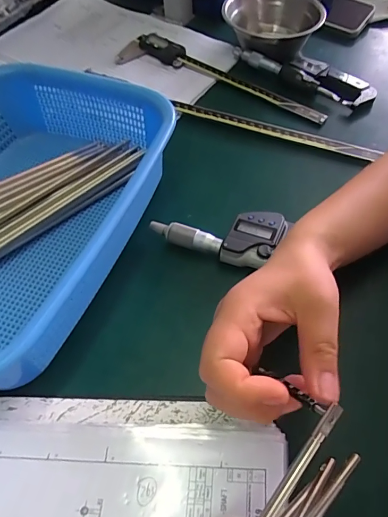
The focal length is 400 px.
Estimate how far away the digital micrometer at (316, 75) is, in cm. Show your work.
Edge pixels: (239, 49), (369, 101)
True size ~ 17.8 cm
Size in the image = sqrt((369 - 239)**2 + (101 - 49)**2) = 140 px
Depth = focal length * true size / size in the image = 400 * 17.8 / 140 = 50.9 cm
